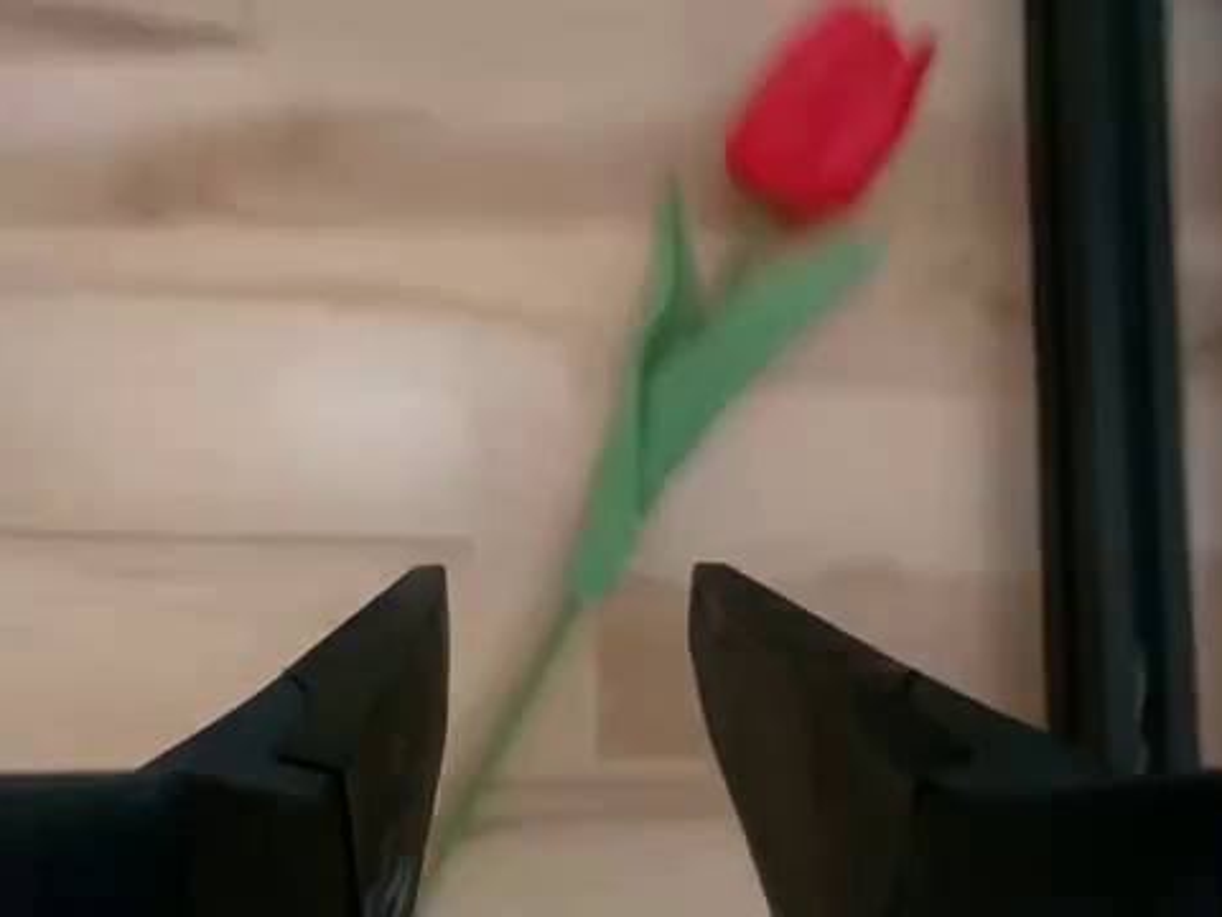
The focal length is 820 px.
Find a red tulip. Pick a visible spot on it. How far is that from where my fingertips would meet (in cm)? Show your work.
Where the fingertips would meet: at (574, 601), depth ≈ 10.9 cm
Red tulip: at (818, 131), depth ≈ 19.2 cm
Ahead = object depth − fingertip depth = 19.2 − 10.9 = 8.3 cm
Right of the fingertips ≈ 6.5 cm
Down from the fingertips ≈ -9.6 cm
Distance = √(ahead² + right² + down²) = √(8.3² + 6.5² + (-9.6)²) = 14.3 cm
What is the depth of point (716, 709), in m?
0.093
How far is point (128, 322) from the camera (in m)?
0.215
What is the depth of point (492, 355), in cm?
20.8
